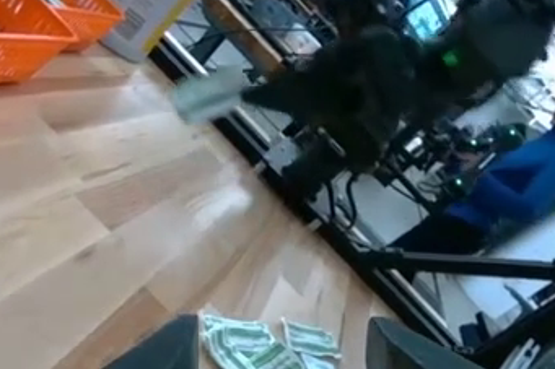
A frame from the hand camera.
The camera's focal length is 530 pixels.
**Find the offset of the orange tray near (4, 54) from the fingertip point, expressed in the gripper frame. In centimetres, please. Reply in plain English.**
Move the gripper 17.0 cm left, 6.1 cm up and 29.3 cm forward.

